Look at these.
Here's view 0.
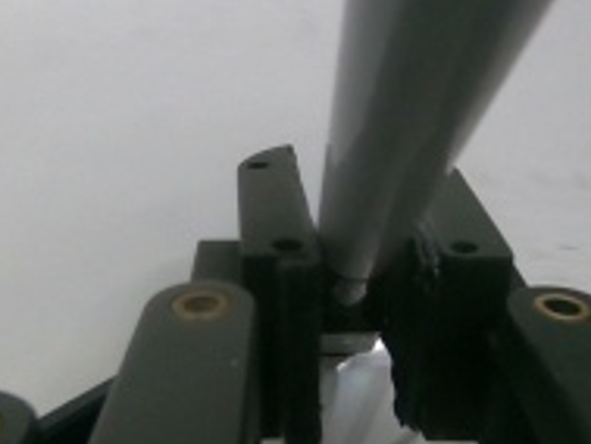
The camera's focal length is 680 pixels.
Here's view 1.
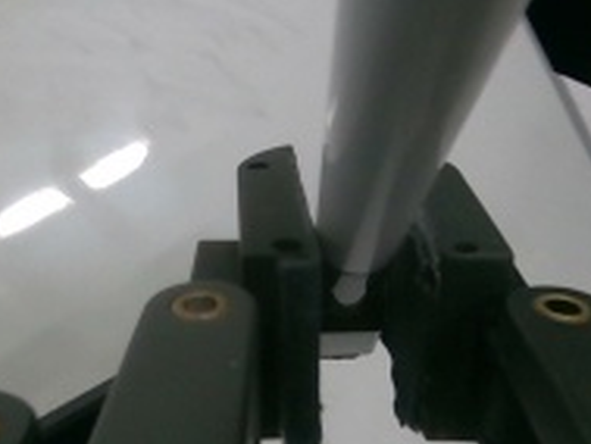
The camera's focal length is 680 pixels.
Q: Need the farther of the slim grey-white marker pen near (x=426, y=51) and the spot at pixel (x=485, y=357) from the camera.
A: spot at pixel (x=485, y=357)
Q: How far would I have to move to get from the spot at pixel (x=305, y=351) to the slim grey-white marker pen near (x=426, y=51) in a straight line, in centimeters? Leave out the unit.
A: 4.6
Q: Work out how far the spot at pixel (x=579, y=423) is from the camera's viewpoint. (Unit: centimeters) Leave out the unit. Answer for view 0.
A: 6.1
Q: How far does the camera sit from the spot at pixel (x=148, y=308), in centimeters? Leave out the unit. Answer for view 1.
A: 7.7
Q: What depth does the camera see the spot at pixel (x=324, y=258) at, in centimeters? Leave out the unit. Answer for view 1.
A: 9.2
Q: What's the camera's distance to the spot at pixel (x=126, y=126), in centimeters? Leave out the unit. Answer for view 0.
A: 13.1
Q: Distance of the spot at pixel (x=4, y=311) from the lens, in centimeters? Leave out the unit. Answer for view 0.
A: 10.9
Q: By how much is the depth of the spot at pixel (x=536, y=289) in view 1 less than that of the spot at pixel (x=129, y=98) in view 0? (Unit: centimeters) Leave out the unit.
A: 5.0
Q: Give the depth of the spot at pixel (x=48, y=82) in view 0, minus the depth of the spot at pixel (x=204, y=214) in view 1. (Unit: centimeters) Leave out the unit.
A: -3.1
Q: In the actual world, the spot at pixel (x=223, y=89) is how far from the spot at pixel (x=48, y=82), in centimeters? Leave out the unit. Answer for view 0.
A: 3.4
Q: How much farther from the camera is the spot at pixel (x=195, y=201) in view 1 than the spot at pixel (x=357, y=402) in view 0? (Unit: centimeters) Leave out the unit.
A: 4.2
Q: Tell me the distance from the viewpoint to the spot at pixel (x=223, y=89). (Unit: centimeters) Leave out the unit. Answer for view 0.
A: 14.0
